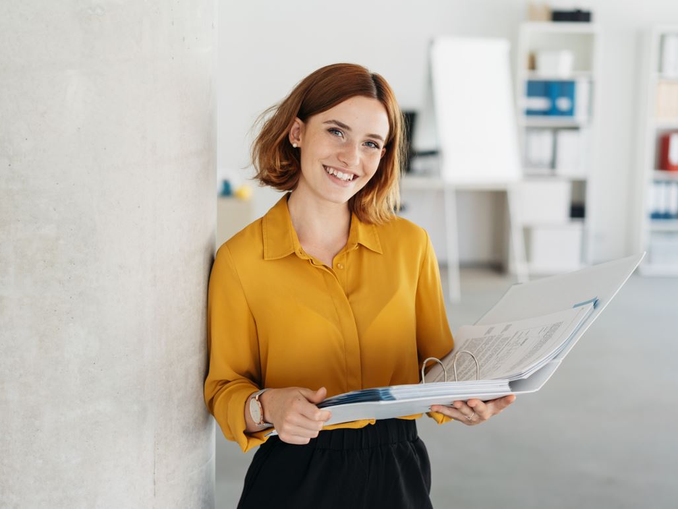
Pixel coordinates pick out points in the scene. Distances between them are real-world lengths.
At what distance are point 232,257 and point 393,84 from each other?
5.76 metres

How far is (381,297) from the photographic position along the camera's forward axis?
52.8 inches

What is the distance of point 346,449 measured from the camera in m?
1.31

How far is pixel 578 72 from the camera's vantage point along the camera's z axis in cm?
656

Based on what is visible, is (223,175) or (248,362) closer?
(248,362)

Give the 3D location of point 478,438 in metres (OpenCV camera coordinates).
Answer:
(0.54, 0.71, 3.10)

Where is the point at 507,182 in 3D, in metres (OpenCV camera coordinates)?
(1.27, -0.54, 6.00)

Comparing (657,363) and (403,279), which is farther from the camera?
(657,363)

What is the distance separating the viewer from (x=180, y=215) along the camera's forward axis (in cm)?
115

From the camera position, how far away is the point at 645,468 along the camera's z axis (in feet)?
9.28

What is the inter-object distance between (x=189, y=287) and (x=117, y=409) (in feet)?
0.67

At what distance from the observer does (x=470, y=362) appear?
124 cm

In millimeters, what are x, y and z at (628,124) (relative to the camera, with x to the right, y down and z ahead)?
(2545, -1142, 7009)

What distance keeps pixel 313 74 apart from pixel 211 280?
378mm

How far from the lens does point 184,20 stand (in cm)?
110

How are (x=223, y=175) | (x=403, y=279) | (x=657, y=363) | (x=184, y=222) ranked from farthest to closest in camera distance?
(x=223, y=175), (x=657, y=363), (x=403, y=279), (x=184, y=222)

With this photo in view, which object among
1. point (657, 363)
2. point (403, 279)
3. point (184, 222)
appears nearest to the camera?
point (184, 222)

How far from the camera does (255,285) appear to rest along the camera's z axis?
127 cm

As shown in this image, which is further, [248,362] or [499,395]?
[248,362]

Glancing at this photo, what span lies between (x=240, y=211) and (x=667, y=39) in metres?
3.95

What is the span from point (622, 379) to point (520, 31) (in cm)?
364

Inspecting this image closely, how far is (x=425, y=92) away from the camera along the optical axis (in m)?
6.26

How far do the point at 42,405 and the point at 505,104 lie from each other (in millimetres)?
5409
